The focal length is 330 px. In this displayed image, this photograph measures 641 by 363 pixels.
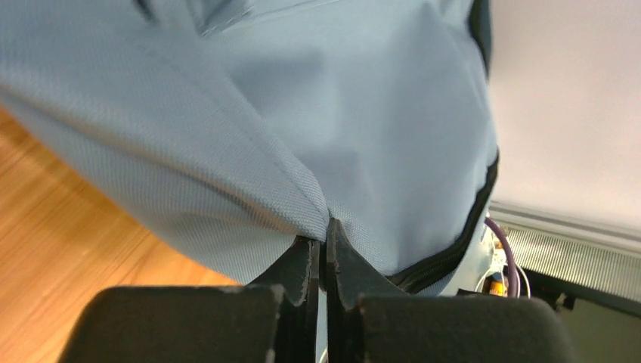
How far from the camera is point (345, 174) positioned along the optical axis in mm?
191

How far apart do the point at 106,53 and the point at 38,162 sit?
0.048 meters

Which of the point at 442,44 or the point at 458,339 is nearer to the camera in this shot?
the point at 458,339

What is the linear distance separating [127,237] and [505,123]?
48.1cm

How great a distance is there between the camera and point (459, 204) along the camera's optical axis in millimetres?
222

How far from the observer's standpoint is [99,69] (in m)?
0.105

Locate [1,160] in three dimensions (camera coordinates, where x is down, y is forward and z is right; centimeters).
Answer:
(-0.8, 10.9, -11.0)

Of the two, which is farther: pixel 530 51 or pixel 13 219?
pixel 530 51

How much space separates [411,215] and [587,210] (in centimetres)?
46.2

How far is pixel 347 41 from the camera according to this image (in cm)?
20.9

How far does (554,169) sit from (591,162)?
1.84 inches

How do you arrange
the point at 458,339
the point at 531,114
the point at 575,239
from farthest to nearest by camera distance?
the point at 575,239
the point at 531,114
the point at 458,339

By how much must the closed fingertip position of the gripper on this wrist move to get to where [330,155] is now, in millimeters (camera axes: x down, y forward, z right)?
(-34, 39, 4)

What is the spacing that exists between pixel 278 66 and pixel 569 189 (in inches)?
20.11

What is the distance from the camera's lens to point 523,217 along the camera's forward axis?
57.7 centimetres

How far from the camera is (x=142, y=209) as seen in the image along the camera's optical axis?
0.118 metres

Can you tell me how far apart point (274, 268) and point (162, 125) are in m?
0.061

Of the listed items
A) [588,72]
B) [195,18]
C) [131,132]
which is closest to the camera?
[131,132]

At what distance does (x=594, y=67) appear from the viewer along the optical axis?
343 millimetres

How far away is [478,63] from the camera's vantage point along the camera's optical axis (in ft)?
0.896

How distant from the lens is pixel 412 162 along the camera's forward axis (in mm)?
220

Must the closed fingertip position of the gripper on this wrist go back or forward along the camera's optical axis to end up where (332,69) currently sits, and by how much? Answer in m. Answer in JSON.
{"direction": "forward", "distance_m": 0.050}

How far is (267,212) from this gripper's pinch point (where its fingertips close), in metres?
0.040

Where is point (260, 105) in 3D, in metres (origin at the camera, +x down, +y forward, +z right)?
(-0.040, 0.166, -0.034)

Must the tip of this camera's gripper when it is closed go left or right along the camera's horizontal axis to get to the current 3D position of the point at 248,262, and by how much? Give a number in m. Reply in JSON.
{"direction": "left", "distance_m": 0.032}

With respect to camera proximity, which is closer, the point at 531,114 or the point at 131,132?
the point at 131,132

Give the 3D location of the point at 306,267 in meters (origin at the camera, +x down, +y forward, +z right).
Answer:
(0.022, 0.089, -0.005)
